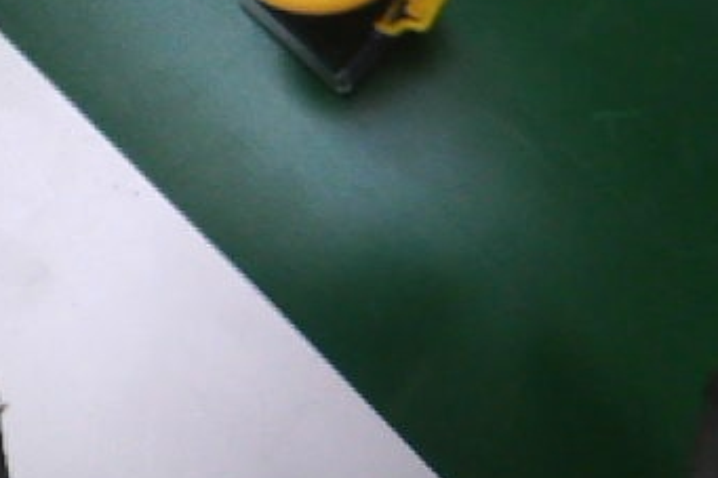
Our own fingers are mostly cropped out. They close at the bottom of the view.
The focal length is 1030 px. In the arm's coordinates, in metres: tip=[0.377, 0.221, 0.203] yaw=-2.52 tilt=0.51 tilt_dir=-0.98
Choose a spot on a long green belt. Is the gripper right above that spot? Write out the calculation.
Long green belt: pixel (668, 158)
Spot straight below the gripper: (366, 400)
Error right in the picture ≈ 0.069 m
Error up in the picture ≈ 0.052 m
Picture right, in the arm's axes = (cos(yaw), sin(yaw)) = (cos(-2.52), sin(-2.52)) = (-0.813, -0.582)
Picture up, in the arm's axes = (-sin(yaw), cos(yaw)) = (0.582, -0.813)
Move = error right * picture right + error up * picture up = 0.069 * (-0.813, -0.582) + 0.052 * (0.582, -0.813) = (-0.026, -0.082) m
Target = tip + move = (0.377, 0.221) + (-0.026, -0.082) = (0.351, 0.139) m
Distance to move = sqrt((-0.026)^2 + (-0.082)^2) = 0.086 m
Lined up (within 0.02 m)? 0.086 >= 0.02, so no
